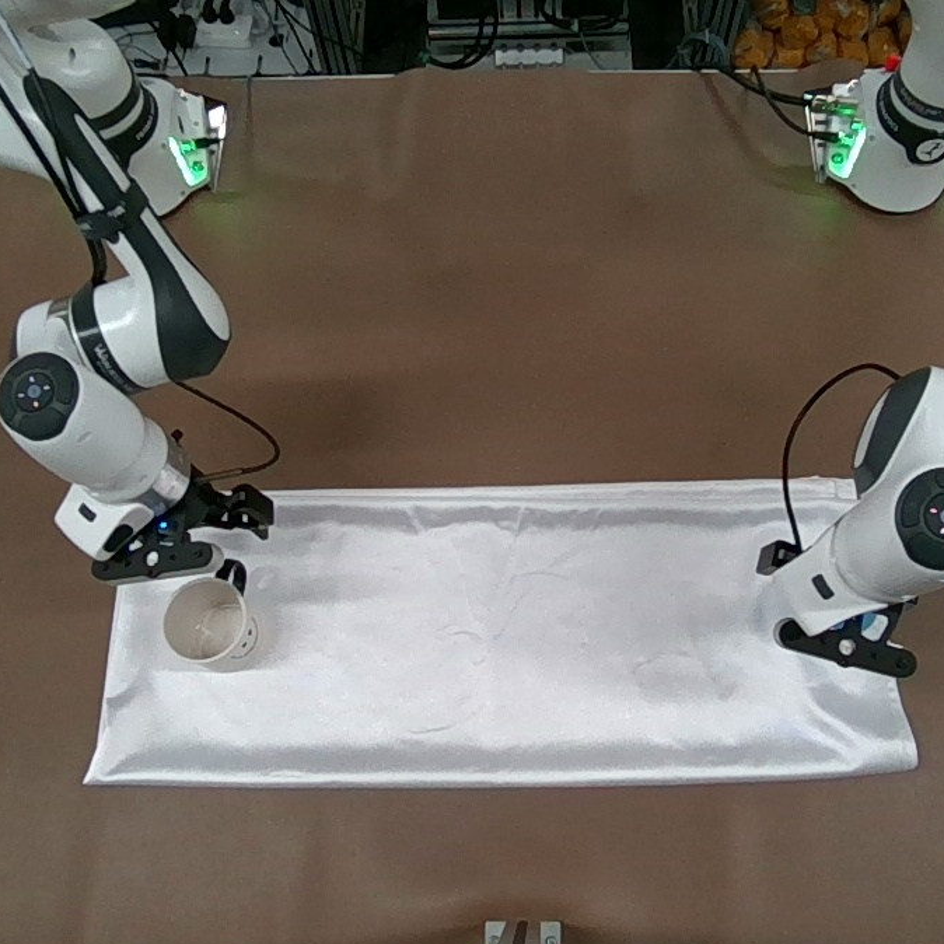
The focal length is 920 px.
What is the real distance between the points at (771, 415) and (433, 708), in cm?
54.4
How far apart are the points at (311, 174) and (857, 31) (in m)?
1.52
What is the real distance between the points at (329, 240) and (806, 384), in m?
0.66
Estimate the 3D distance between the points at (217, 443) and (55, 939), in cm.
57.5
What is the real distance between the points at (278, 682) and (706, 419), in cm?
60.5
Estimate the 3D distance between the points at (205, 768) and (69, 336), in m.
0.49
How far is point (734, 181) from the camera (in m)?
1.28
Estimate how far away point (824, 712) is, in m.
1.01
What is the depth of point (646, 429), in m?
1.15
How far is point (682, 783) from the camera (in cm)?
99.8
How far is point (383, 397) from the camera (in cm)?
118.1
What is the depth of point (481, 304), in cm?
121.2
